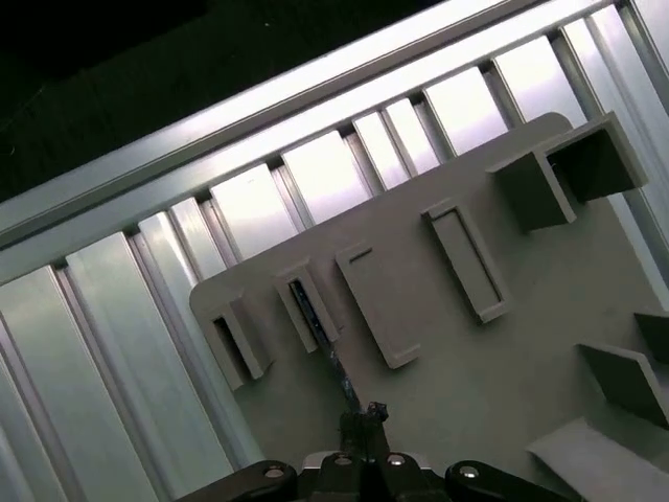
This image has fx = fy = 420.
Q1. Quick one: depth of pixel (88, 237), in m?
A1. 0.204 metres or so.

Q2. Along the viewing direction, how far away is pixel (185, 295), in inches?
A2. About 8.0 inches.

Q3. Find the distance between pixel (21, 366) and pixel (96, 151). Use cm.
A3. 95.2 centimetres or so.

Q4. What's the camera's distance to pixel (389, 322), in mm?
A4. Maybe 190 millimetres.

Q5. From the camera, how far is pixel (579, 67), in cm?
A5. Depth: 21.0 centimetres.

